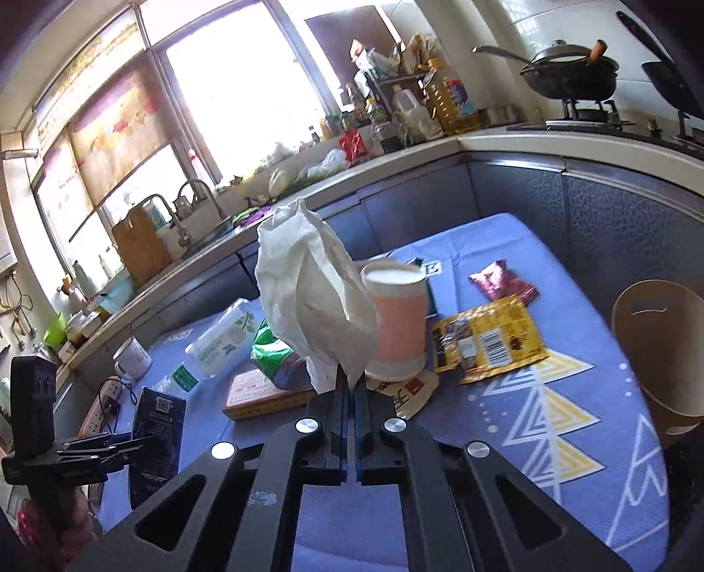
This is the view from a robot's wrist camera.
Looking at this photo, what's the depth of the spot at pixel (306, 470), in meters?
About 0.064 m.
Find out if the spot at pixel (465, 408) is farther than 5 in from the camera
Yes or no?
Yes.
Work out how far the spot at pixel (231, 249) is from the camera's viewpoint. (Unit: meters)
About 0.713 m.
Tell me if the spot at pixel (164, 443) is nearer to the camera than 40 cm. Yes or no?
Yes.
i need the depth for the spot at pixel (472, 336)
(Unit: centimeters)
About 22.9 cm.
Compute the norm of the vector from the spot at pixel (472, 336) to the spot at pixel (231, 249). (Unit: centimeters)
About 68.5 cm.
